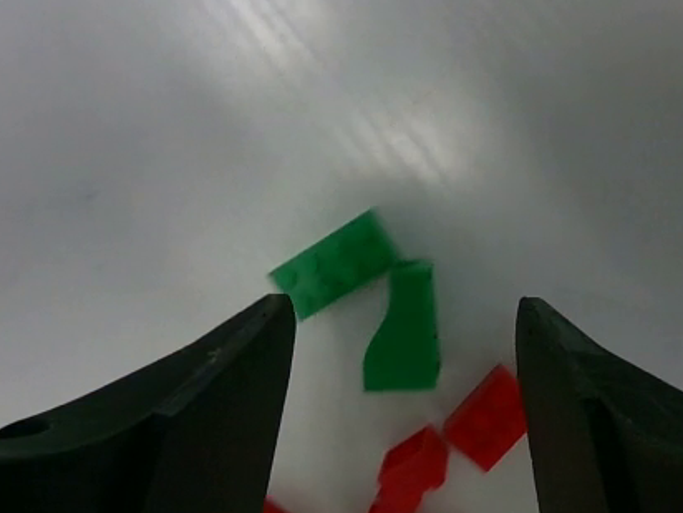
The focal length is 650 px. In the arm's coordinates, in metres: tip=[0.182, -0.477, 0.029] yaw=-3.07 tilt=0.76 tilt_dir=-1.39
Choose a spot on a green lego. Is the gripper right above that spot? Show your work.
Green lego: at (353, 256)
Spot straight below the gripper: (409, 299)
Gap right in the picture ≈ -0.015 m
Gap up in the picture ≈ 0.010 m
Picture right, in the arm's axes = (cos(yaw), sin(yaw)) = (cos(-3.07), sin(-3.07)) = (-0.997, -0.072)
Picture up, in the arm's axes = (-sin(yaw), cos(yaw)) = (0.072, -0.997)
Move = gap right × picture right + gap up × picture up = -0.015 × (-0.997, -0.072) + 0.010 × (0.072, -0.997) = (0.016, -0.009) m
New position = tip + move = (0.182, -0.477) + (0.016, -0.009) = (0.198, -0.486) m
Length of the move = √(0.016² + (-0.009)²) = 0.018 m
Lined up (within 0.02 m)? 0.018 < 0.02, so yes
